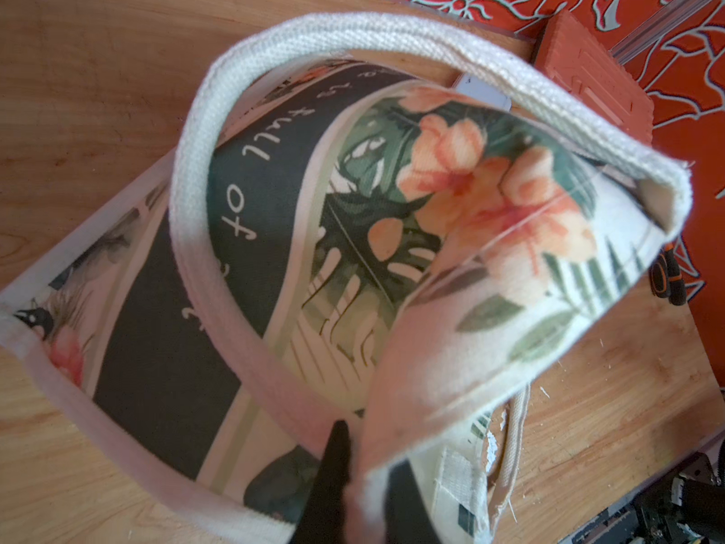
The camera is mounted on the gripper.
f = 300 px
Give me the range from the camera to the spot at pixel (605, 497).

Approximately 15.9 in.

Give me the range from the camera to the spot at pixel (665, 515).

Approximately 16.8 in.

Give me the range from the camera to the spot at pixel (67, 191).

Approximately 9.8 in.

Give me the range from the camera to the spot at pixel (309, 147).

Approximately 5.5 in.

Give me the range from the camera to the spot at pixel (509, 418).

Approximately 14.5 in.

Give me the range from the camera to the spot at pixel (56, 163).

Approximately 9.8 in.

